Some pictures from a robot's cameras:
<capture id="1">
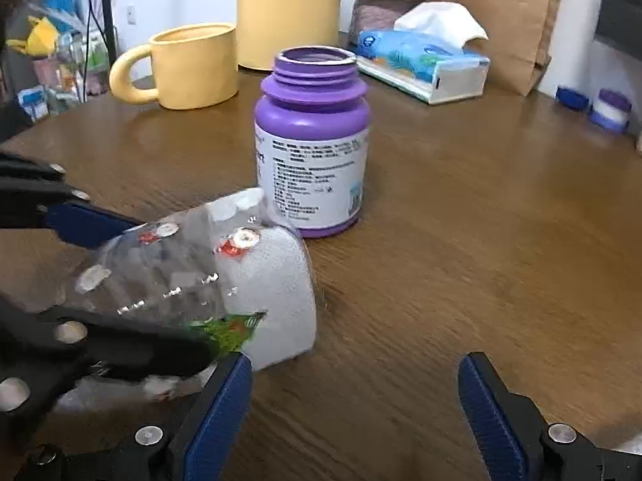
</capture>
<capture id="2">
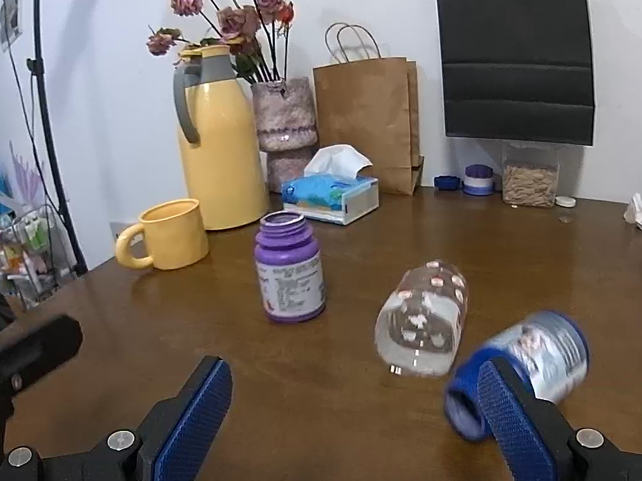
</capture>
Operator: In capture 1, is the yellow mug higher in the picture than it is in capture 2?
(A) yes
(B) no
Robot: A
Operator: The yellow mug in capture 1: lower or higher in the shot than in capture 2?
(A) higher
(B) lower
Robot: A
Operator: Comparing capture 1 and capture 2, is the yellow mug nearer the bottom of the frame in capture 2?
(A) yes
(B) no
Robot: A
